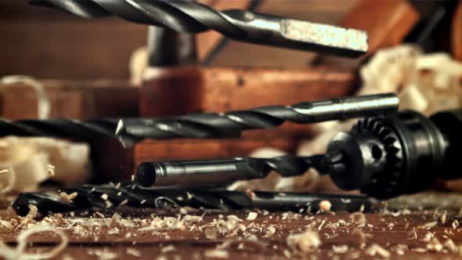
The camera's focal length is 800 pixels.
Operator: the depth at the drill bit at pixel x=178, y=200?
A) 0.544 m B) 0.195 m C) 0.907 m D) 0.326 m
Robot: D
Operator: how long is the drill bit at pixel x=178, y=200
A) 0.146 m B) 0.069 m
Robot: A
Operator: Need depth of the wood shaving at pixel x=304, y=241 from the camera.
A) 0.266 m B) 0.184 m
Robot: A
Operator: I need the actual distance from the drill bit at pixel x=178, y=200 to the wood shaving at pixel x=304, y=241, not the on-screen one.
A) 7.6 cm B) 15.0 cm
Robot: A
